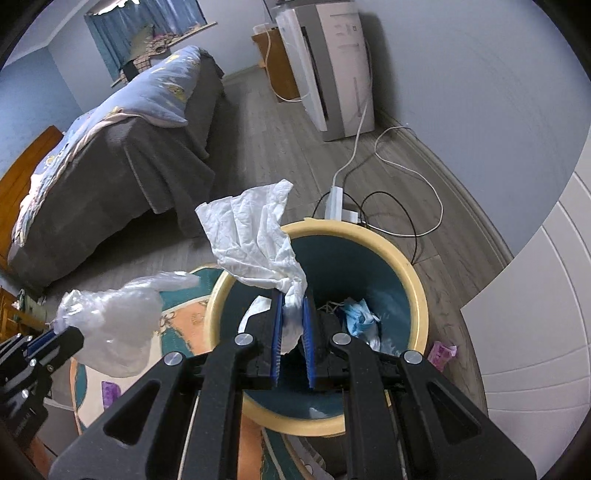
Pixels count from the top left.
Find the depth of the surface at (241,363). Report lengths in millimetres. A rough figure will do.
68 millimetres.
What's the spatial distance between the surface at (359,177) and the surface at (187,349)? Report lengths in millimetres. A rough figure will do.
673 millimetres.
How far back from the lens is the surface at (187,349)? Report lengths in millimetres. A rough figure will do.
268 millimetres.
